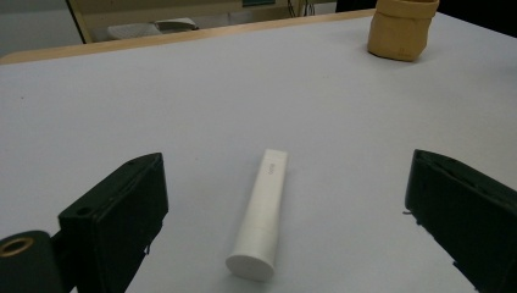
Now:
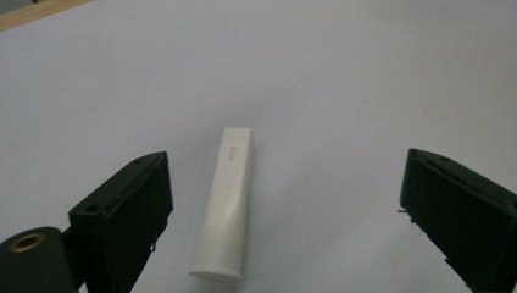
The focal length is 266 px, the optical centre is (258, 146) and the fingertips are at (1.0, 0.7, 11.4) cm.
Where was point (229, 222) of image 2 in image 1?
[266, 219]
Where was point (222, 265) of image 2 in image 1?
[259, 252]
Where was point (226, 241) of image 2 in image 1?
[262, 233]
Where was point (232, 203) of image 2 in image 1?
[270, 205]
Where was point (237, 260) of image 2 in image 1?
[271, 252]
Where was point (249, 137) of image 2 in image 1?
[286, 158]
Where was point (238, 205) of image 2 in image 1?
[275, 208]
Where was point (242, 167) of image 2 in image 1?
[279, 180]
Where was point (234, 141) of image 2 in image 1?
[273, 160]
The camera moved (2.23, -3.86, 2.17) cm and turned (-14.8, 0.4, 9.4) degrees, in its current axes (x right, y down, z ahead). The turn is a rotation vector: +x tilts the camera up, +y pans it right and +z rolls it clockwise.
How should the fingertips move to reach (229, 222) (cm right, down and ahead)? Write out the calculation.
Match in image 1: (266, 219)
Lens distortion: small
With the camera's turn undone = (266, 219) rotated by (14.8, -0.4, -9.4) degrees = (270, 147)
Disparity in y = 147 - 222 = -75 px
Pixels from centre = 147 - 146 = 1 px
Depth = (focal length * move down - pixels from centre * move ahead) / disparity = (266 * (-3.86) - 1 * 2.17) / (-75) = (-1026.76 - 2.17) / (-75) = -1028.93 / (-75) = 13.7 cm
Right of the camera = (x - centre x) * depth / focal length = (229 - 258) * 13.7 / 266 = -1.5 cm
Down from the camera = (y - centre y) * depth / focal length = (222 - 146) * 13.7 / 266 = 3.9 cm
Offset = (right, down, depth) - fingertips = (-1.5, 3.9, 13.7) - (1.0, 0.7, 11.4) = (-2.5, 3.2, 2.3) cm
Between the fingers? no
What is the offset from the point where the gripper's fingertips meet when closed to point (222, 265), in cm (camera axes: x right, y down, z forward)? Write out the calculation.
Match in image 1: (259, 252)
Lens distortion: small
With the camera's turn undone = (259, 252) rotated by (14.8, -0.4, -9.4) degrees = (268, 177)
Disparity in y = 177 - 265 = -88 px
Pixels from centre = 177 - 146 = 31 px
Depth = (focal length * move down - pixels from centre * move ahead) / disparity = (266 * (-3.86) - 31 * 2.17) / (-88) = (-1026.76 - 67.27) / (-88) = -1094.03 / (-88) = 12.4 cm
Right of the camera = (x - centre x) * depth / focal length = (222 - 258) * 12.4 / 266 = -1.7 cm
Down from the camera = (y - centre y) * depth / focal length = (265 - 146) * 12.4 / 266 = 5.5 cm
Offset = (right, down, depth) - fingertips = (-1.7, 5.5, 12.4) - (1.0, 0.7, 11.4) = (-2.7, 4.8, 1.0) cm
Between the fingers? no
